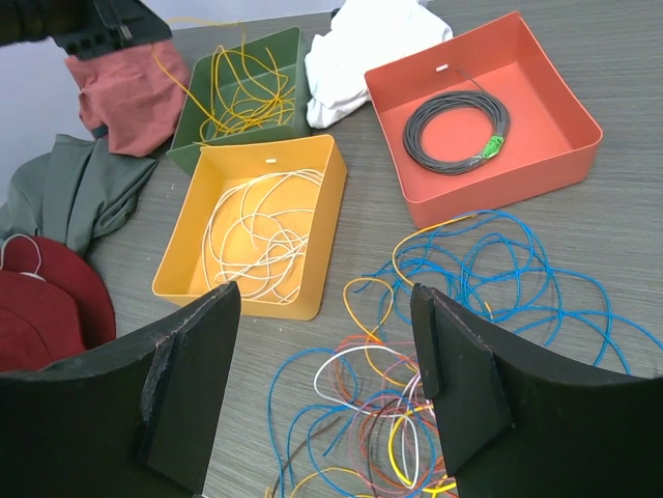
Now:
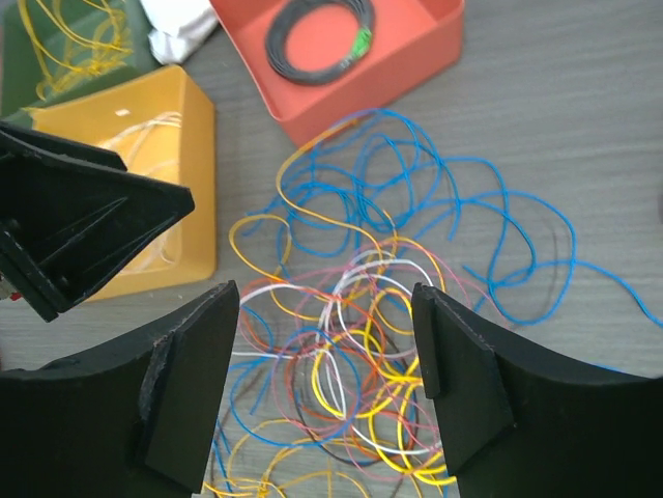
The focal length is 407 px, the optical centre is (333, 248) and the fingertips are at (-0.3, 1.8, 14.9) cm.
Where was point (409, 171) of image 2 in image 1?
[518, 272]
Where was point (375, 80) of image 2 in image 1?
[503, 186]
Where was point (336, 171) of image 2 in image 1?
[446, 255]
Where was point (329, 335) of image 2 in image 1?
[412, 404]
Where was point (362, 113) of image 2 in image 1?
[483, 211]
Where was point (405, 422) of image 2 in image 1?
out of view
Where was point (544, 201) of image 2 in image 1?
[649, 334]
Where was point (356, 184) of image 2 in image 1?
[464, 271]
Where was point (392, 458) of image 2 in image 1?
out of view
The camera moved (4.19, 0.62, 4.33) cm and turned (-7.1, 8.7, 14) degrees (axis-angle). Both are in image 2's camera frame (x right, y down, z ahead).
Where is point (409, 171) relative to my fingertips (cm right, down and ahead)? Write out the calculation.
Same point in image 1: (518, 272)
Lens distortion: small
Corrected for the turn = (518, 272) rotated by (7.1, -8.7, -14) degrees = (443, 186)
Disparity in x = 443 - 409 = 34 px
Pixels from centre = 443 - 333 = 110 px
Depth = (focal length * move right - pixels from centre * move ahead) / disparity = (407 * 4.19 - 110 * 4.33) / 34 = (1705.33 - 476.3) / 34 = 1229.03 / 34 = 36.1 cm
Right of the camera = (x - centre x) * depth / focal length = (409 - 333) * 36.1 / 407 = 6.7 cm
Down from the camera = (y - centre y) * depth / focal length = (171 - 248) * 36.1 / 407 = -6.8 cm
From the fingertips = (right, down, depth) - fingertips = (6.7, -6.8, 36.1) - (-0.3, 1.8, 14.9) = (7.0, -8.6, 21.2) cm
If I closed now, would that point be between the fingertips? no
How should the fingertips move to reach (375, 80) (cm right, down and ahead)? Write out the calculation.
Same point in image 1: (503, 186)
Lens distortion: small
Corrected for the turn = (503, 186) rotated by (7.1, -8.7, -14) degrees = (414, 106)
Disparity in x = 414 - 375 = 39 px
Pixels from centre = 414 - 333 = 81 px
Depth = (focal length * move right - pixels from centre * move ahead) / disparity = (407 * 4.19 - 81 * 4.33) / 39 = (1705.33 - 350.73) / 39 = 1354.6 / 39 = 34.7 cm
Right of the camera = (x - centre x) * depth / focal length = (375 - 333) * 34.7 / 407 = 3.6 cm
Down from the camera = (y - centre y) * depth / focal length = (80 - 248) * 34.7 / 407 = -14.3 cm
From the fingertips = (right, down, depth) - fingertips = (3.6, -14.3, 34.7) - (-0.3, 1.8, 14.9) = (3.9, -16.1, 19.8) cm
If I closed now, would that point be between the fingertips? no
